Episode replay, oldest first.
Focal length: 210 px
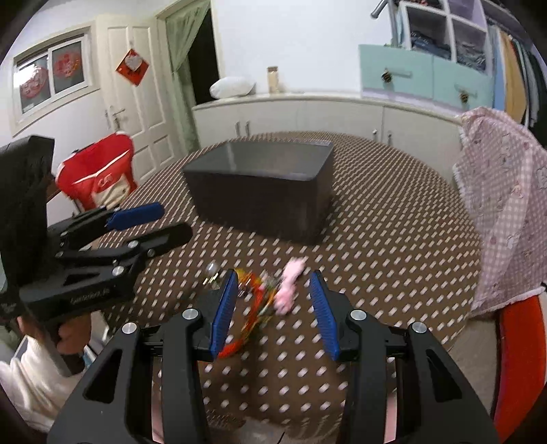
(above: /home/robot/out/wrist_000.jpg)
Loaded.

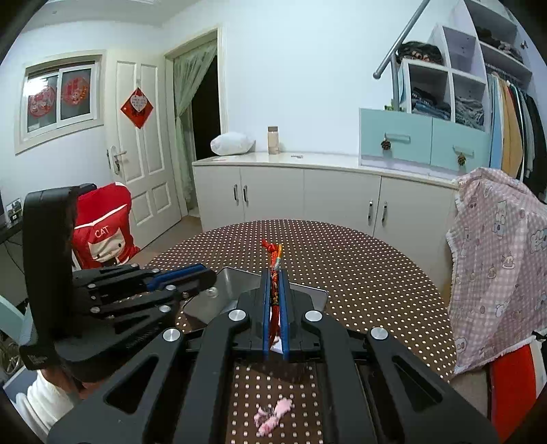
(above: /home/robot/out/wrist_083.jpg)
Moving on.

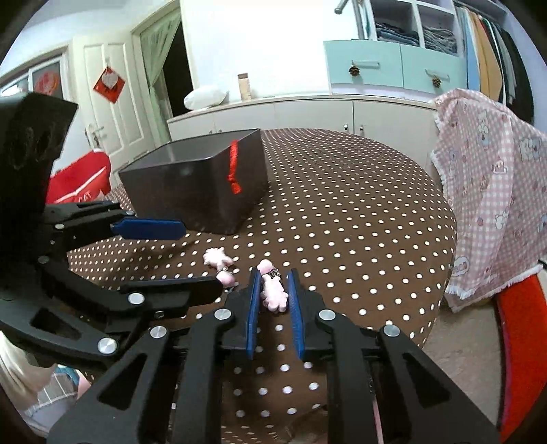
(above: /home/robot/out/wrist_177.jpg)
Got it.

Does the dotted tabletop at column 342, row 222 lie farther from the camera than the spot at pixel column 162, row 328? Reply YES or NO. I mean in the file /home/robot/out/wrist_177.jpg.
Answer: YES
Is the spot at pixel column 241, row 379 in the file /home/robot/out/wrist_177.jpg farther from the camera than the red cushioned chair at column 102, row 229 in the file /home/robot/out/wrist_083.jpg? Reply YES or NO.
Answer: NO
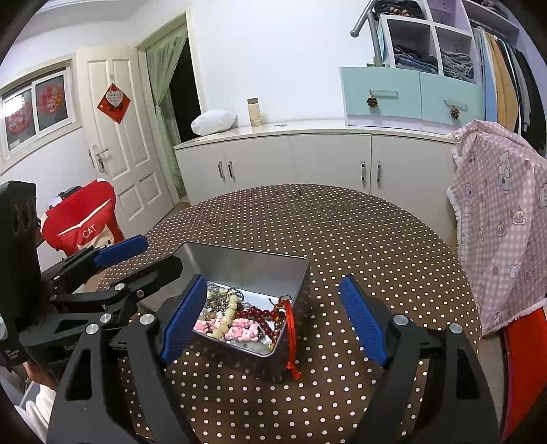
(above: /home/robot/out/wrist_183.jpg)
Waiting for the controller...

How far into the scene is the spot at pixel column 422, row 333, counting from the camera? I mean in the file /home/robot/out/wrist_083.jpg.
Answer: 20.3 cm
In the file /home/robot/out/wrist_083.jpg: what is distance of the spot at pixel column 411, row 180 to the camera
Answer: 77.9 cm
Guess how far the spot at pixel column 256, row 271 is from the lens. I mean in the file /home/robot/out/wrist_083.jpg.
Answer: 37.1 cm
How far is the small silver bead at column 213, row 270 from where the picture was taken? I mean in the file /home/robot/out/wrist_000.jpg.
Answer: 17.0 cm
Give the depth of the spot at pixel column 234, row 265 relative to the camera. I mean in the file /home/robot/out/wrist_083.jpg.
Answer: 38.4 cm
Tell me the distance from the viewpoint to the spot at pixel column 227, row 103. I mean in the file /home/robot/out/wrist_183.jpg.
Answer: 139.3 cm
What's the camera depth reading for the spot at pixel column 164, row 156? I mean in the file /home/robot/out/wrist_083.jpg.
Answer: 199.1 cm
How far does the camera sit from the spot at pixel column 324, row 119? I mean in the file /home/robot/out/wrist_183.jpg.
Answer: 120.3 cm
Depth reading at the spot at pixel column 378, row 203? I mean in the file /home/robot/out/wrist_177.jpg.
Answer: 18.0 cm
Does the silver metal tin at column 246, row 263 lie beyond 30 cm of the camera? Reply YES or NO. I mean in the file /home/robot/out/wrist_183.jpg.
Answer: NO
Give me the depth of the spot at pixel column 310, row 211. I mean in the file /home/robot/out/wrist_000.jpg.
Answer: 16.6 cm
